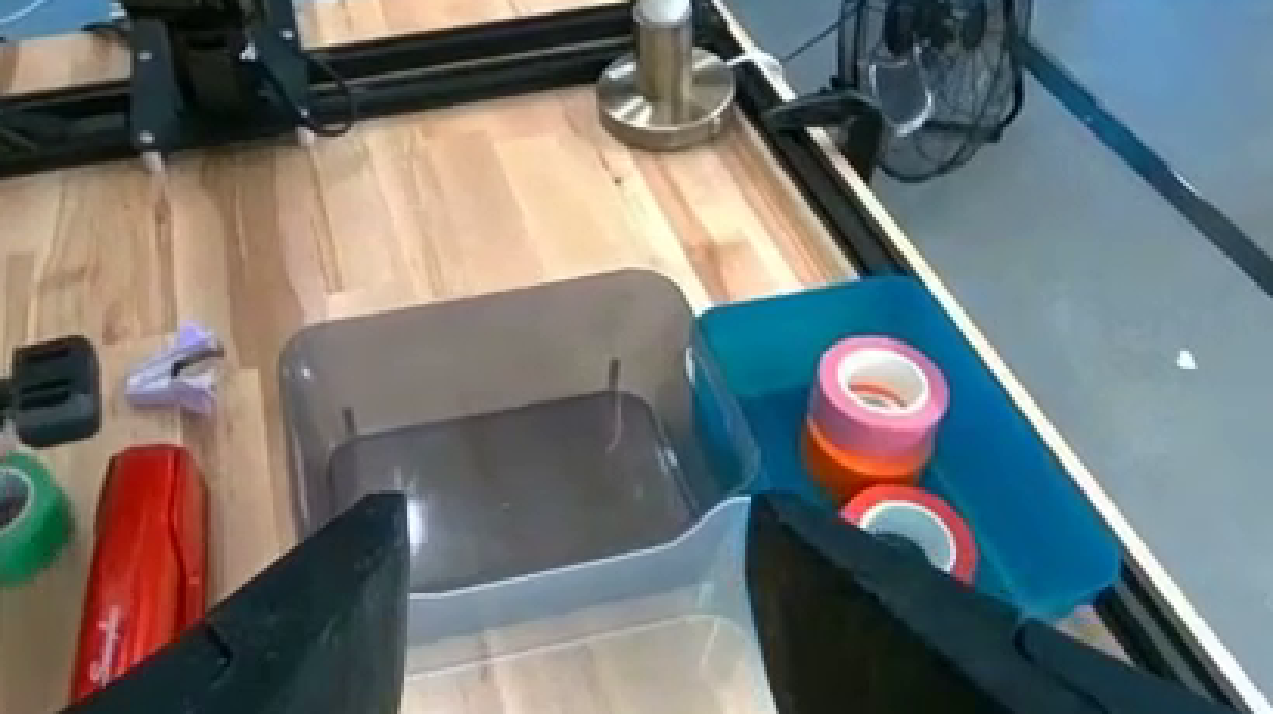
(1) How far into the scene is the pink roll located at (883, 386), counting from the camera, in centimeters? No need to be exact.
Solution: 50 centimeters.
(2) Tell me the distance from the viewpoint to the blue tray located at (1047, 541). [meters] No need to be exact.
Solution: 0.44 meters.
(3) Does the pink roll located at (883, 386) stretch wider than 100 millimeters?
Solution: No.
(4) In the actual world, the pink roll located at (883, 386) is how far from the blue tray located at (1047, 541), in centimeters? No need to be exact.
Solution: 10 centimeters.
